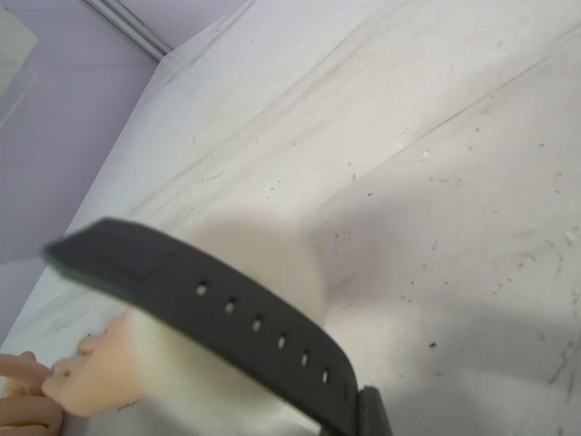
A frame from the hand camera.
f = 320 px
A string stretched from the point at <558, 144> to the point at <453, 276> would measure 6.2 cm.
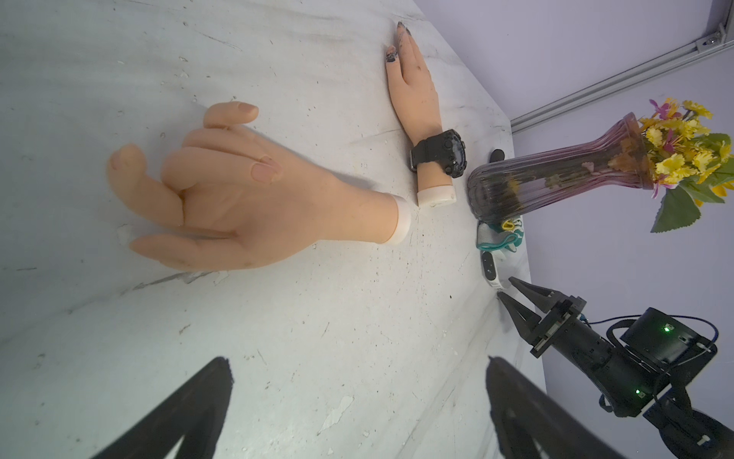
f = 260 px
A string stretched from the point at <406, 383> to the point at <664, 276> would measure 64.0 cm.
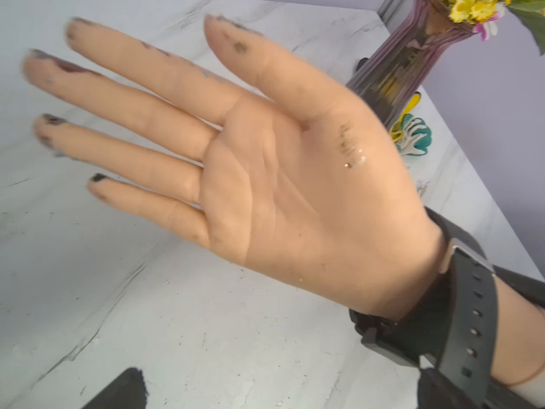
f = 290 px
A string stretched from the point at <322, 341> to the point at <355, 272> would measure 24.8 cm.
